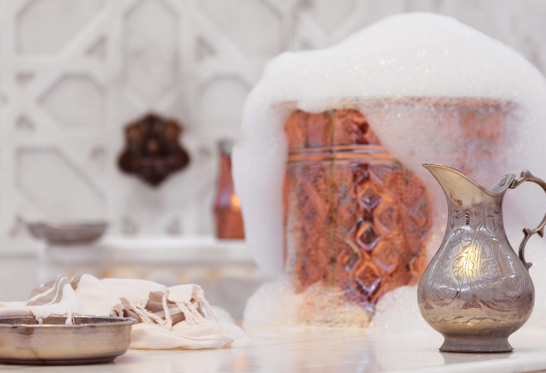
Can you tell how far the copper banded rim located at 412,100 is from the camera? 1.52 m
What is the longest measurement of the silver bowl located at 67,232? 0.17 m
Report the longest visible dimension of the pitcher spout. 0.09 m
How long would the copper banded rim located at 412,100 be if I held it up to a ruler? 0.33 m
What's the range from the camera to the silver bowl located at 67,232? 2.60 m
